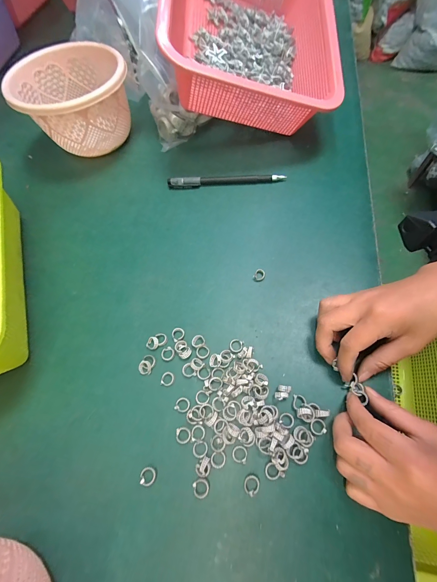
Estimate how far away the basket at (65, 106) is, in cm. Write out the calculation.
Opposite edges: (4, 99), (127, 99)
True span ≈ 17.2 cm
Span in pixels = 127 − 4 = 123 px
Focal length ≈ 260 px
Depth = focal length × true span ÷ span in pixels = 260 × 17.2 ÷ 123 = 36.4 cm
